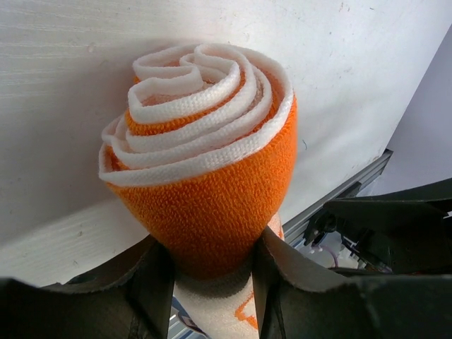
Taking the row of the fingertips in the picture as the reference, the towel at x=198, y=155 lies above it.
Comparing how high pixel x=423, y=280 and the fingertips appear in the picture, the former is lower.
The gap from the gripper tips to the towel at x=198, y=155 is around 2.9 in.
